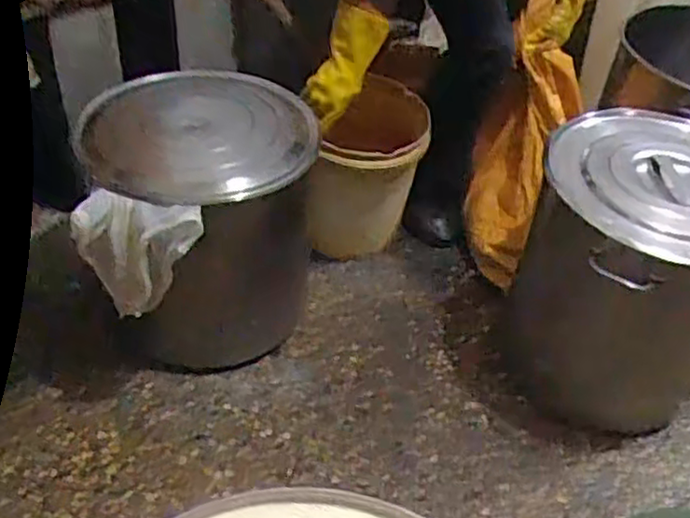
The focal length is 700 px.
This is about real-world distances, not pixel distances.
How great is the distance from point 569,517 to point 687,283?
67.3 cm

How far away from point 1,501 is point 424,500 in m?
0.749

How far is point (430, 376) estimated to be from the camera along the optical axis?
4.959 ft

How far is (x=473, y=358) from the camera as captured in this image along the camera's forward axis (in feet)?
5.320

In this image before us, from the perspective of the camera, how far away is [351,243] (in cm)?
172.5

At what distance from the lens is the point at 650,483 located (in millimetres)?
1341

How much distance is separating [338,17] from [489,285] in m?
0.731

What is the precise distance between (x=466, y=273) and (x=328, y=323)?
368 millimetres

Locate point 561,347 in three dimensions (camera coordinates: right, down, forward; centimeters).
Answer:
(51.8, 21.3, 168.3)

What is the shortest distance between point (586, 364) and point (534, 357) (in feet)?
0.427

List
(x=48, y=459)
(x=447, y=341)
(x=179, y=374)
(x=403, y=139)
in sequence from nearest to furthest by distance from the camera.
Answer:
(x=48, y=459) → (x=179, y=374) → (x=447, y=341) → (x=403, y=139)

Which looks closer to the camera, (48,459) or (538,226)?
(48,459)

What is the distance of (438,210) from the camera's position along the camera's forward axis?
1682 millimetres

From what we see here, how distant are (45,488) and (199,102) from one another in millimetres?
754

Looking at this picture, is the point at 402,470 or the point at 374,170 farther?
the point at 374,170

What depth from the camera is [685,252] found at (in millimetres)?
1125

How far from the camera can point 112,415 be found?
1382 mm

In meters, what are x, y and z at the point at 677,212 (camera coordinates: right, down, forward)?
(0.563, -0.078, 1.194)

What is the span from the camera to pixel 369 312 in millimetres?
1600

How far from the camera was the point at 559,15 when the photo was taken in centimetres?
155.6

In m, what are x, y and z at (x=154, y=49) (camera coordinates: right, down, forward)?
(-0.451, -0.495, 1.665)

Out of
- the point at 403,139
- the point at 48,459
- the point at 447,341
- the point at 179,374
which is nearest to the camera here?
the point at 48,459
